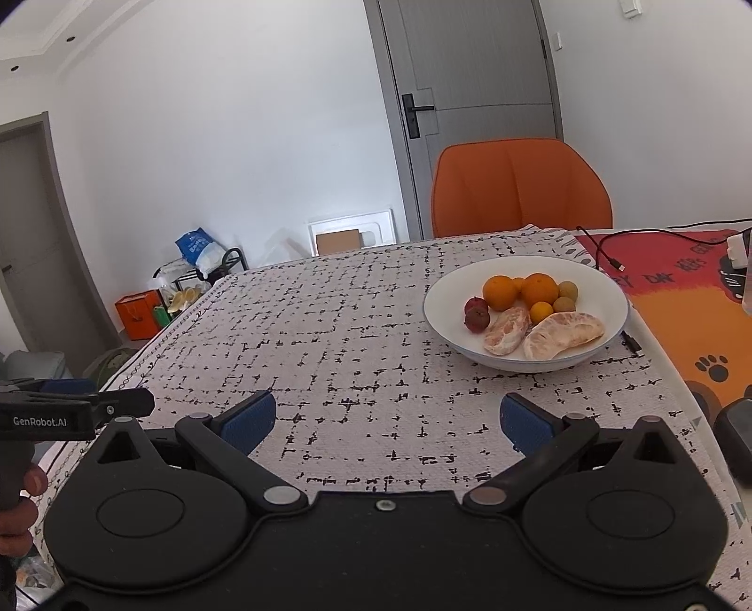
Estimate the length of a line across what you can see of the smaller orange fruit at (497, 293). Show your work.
Actual span ≈ 3.5 cm
Edges: (485, 301), (514, 284)
Span in the image = √((514 − 485)² + (301 − 284)²) = 34 px
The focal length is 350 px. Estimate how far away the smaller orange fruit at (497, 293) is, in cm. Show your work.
Depth = focal length × actual span / span in the image = 350 × 3.5 / 34 = 36.0 cm
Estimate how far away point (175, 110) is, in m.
1.569
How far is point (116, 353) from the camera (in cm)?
213.4
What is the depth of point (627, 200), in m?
1.032
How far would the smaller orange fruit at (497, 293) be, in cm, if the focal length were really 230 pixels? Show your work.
Depth = focal length × actual span / span in the image = 230 × 3.5 / 34 = 23.7 cm
